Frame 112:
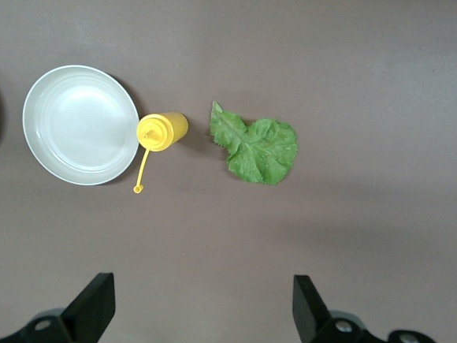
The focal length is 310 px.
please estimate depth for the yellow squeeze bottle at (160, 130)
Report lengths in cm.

37.3 cm.

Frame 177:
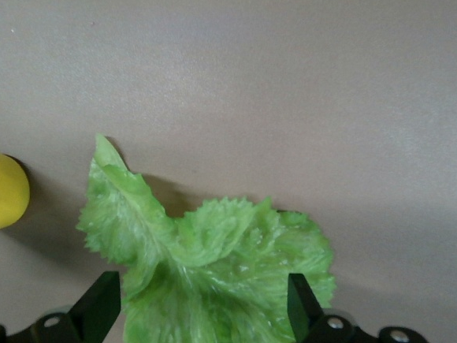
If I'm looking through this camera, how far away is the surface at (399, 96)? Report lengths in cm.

16.3 cm.

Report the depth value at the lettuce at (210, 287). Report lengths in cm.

17.2 cm.

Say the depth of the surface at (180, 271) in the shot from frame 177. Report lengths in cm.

17.3 cm.

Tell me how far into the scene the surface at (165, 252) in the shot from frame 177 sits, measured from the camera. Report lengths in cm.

17.2 cm.

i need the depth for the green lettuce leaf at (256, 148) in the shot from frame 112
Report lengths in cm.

51.6 cm.

